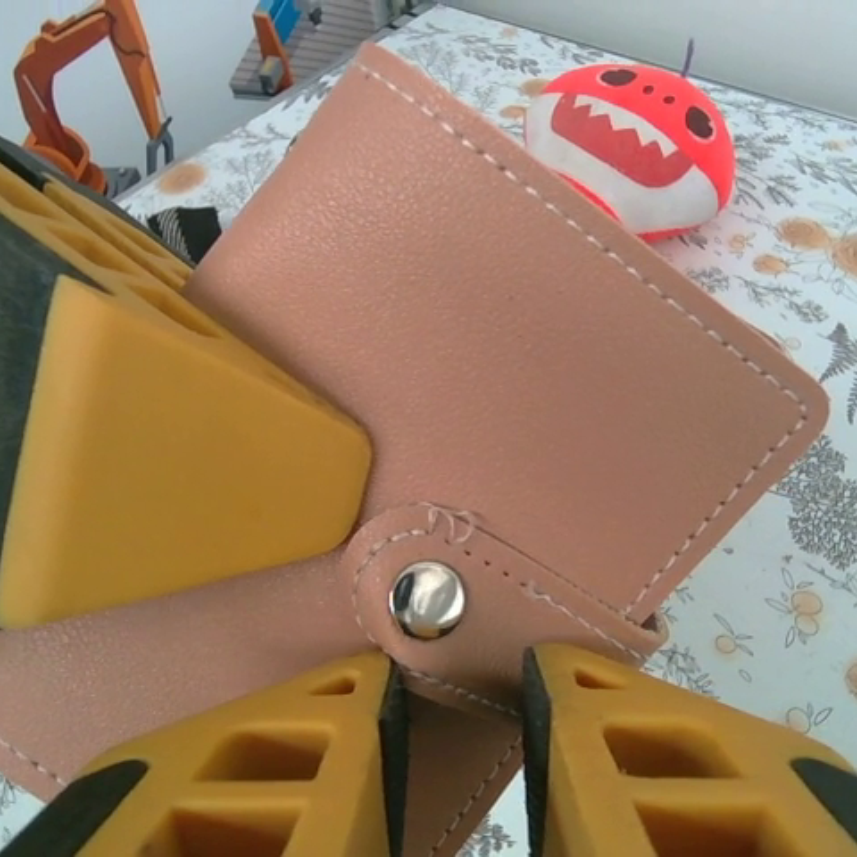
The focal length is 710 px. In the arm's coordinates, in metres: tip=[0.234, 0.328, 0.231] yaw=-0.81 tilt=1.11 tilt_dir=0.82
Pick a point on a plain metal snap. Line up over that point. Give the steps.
Plain metal snap: at (429, 600)
Where the gripper would land: (466, 683)
Gap right in the image ≈ -0.003 m
Gap up in the image ≈ 0.006 m
Image right, in the arm's axes = (cos(yaw), sin(yaw)) = (cos(-0.81), sin(-0.81)) = (0.689, -0.724)
Image up, in the arm's axes = (-sin(yaw), cos(yaw)) = (0.724, 0.689)
Move = gap right × image right + gap up × image up = -0.003 × (0.689, -0.724) + 0.006 × (0.724, 0.689) = (0.002, 0.006) m
Target = tip + move = (0.234, 0.328) + (0.002, 0.006) = (0.236, 0.334) m
Distance to move = √(0.002² + 0.006²) = 0.006 m
Lined up to begin with (within 0.02 m)? 0.006 < 0.02, so yes
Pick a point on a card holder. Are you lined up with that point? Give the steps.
Card holder: at (497, 338)
Where the gripper would land: (466, 683)
Gap right in the image ≈ 0.008 m
Gap up in the image ≈ 0.030 m
Image right, in the arm's axes = (cos(yaw), sin(yaw)) = (cos(-0.81), sin(-0.81)) = (0.689, -0.724)
Image up, in the arm's axes = (-sin(yaw), cos(yaw)) = (0.724, 0.689)
Move = gap right × image right + gap up × image up = 0.008 × (0.689, -0.724) + 0.030 × (0.724, 0.689) = (0.027, 0.015) m
Target = tip + move = (0.234, 0.328) + (0.027, 0.015) = (0.261, 0.343) m
Distance to move = √(0.027² + 0.015²) = 0.031 m
Lined up (within 0.02 m)? 0.031 ≥ 0.02, so no
